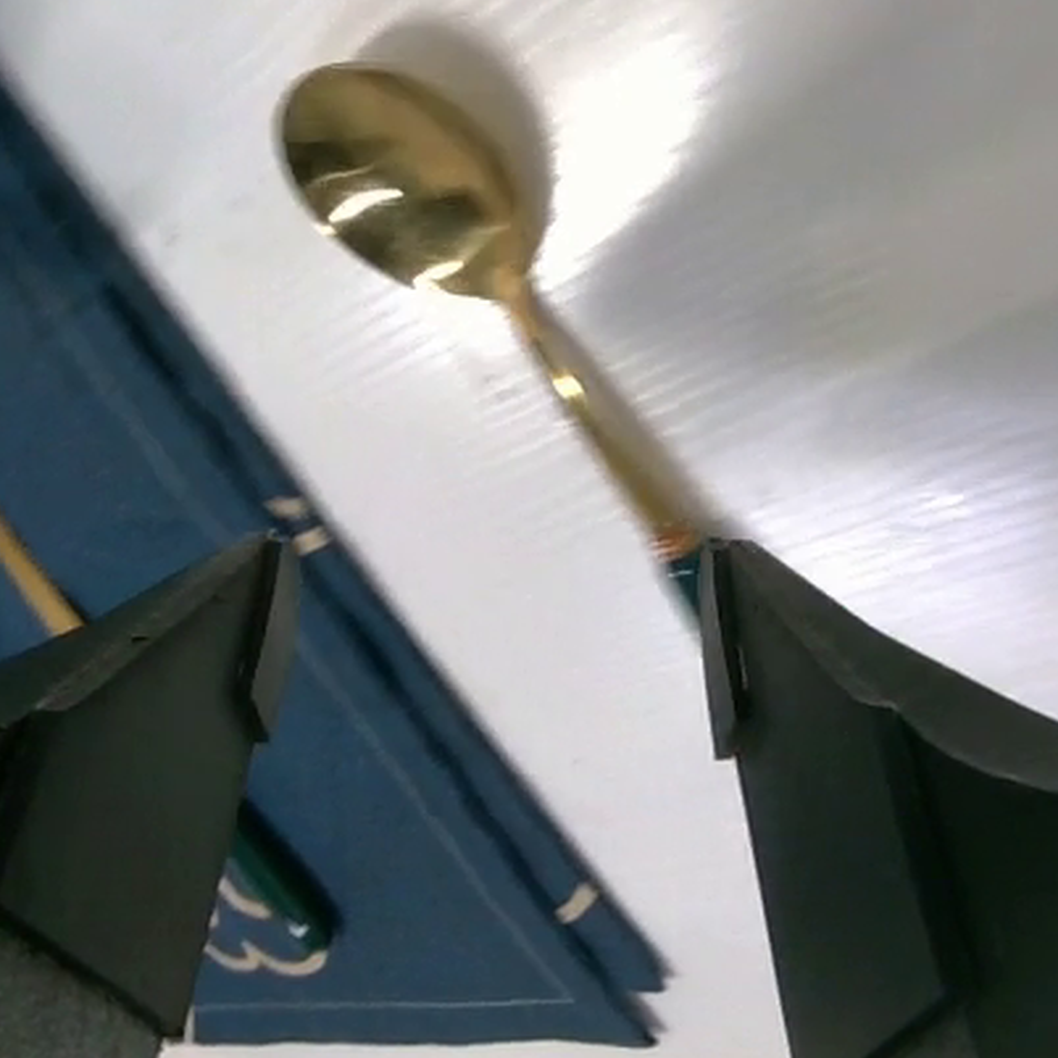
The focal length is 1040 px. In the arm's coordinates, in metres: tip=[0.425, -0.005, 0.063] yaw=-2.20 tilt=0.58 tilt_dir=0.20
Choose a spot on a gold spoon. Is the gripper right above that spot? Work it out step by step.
Gold spoon: at (401, 180)
Where the gripper would land: (615, 427)
Gap right in the picture: about -0.036 m
Gap up in the picture: about 0.042 m
Picture right, in the arm's axes = (cos(yaw), sin(yaw)) = (cos(-2.20), sin(-2.20)) = (-0.589, -0.808)
Picture up, in the arm's axes = (-sin(yaw), cos(yaw)) = (0.808, -0.589)
Move = gap right * picture right + gap up * picture up = -0.036 * (-0.589, -0.808) + 0.042 * (0.808, -0.589) = (0.055, 0.004) m
New position = tip + move = (0.425, -0.005) + (0.055, 0.004) = (0.480, -0.001) m
Length of the move = sqrt(0.055^2 + 0.004^2) = 0.055 m
Lined up (within 0.02 m)? 0.055 >= 0.02, so no
